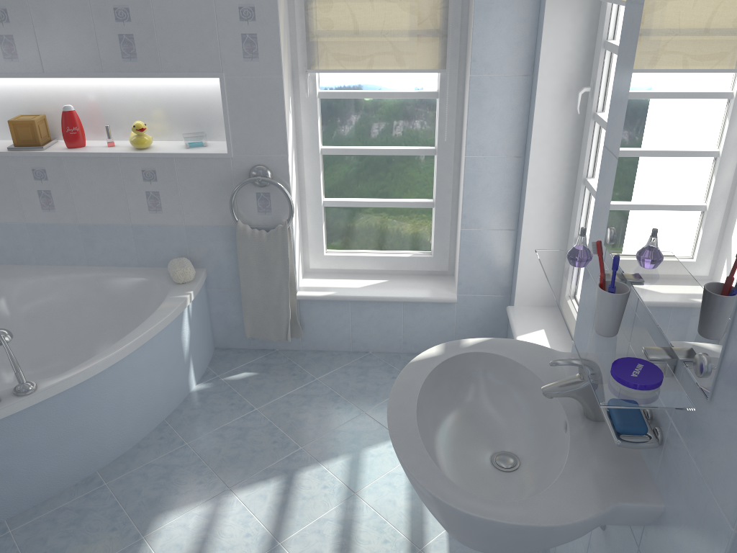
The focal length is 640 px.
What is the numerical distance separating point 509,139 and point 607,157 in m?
1.14

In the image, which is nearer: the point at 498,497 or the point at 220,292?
the point at 498,497

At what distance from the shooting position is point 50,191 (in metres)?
2.91

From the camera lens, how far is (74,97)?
291 cm

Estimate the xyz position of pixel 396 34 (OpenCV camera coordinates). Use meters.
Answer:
(0.12, -1.02, 2.68)

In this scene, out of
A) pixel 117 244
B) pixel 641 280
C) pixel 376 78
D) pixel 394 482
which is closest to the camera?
pixel 641 280

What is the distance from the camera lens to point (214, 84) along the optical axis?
2.84 meters

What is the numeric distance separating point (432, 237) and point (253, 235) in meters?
0.86

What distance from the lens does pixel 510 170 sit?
2.73 meters

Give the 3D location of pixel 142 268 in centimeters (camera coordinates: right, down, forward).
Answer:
(-108, -4, 304)

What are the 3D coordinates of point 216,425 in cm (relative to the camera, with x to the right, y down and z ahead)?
(-64, 63, 269)

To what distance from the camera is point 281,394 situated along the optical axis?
2.88m

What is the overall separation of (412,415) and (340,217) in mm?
1784

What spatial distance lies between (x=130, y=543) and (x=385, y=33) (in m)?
2.18

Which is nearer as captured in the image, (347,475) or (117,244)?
(347,475)

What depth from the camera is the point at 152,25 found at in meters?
2.56

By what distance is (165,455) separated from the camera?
99.8 inches

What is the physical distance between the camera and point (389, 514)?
226cm

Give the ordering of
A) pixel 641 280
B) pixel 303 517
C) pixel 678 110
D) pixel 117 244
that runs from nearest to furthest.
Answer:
pixel 678 110, pixel 641 280, pixel 303 517, pixel 117 244

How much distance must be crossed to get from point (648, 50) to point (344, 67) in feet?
5.45

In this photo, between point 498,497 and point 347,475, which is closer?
point 498,497

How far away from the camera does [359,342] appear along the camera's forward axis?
3.17 m

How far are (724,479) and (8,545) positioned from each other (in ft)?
7.21
